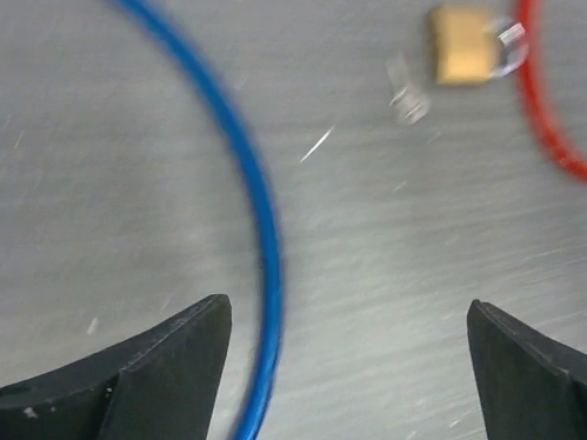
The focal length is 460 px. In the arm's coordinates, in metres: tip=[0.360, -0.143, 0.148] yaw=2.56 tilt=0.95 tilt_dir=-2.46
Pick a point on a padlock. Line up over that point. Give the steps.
Padlock: pixel (478, 46)
Going straight down, the gripper lands at: (263, 281)
Error right in the image ≈ 0.137 m
Error up in the image ≈ 0.155 m
Image right, in the arm's axes = (cos(yaw), sin(yaw)) = (cos(2.56), sin(2.56)) = (-0.836, 0.549)
Image up, in the arm's axes = (-sin(yaw), cos(yaw)) = (-0.549, -0.836)
Move = error right × image right + error up × image up = 0.137 × (-0.836, 0.549) + 0.155 × (-0.549, -0.836) = (-0.200, -0.054) m
Goal = tip + move = (0.360, -0.143) + (-0.200, -0.054) = (0.160, -0.197) m
Distance to move = √((-0.200)² + (-0.054)²) = 0.207 m
Lined up before moving (within 0.02 m)? 0.207 ≥ 0.02, so no
